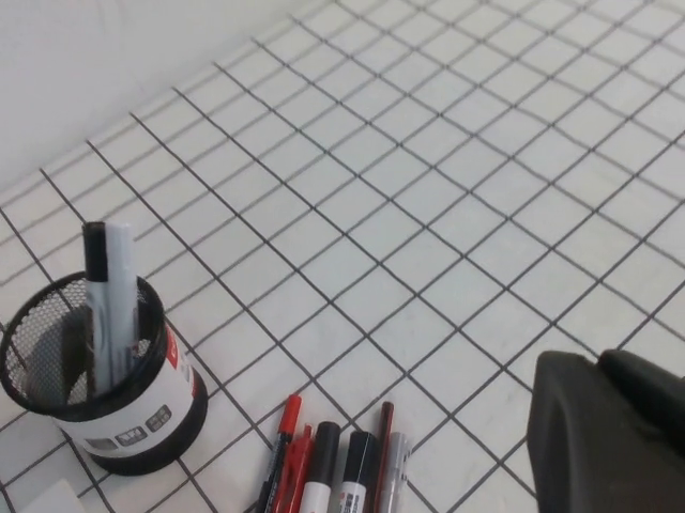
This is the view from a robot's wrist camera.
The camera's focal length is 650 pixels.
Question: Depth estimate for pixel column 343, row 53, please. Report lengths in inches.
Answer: Somewhere near 24.7 in.

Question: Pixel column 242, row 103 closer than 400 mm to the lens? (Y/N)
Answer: N

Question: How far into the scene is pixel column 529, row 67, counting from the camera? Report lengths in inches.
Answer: The camera is 22.9 in from pixel column 529, row 67.

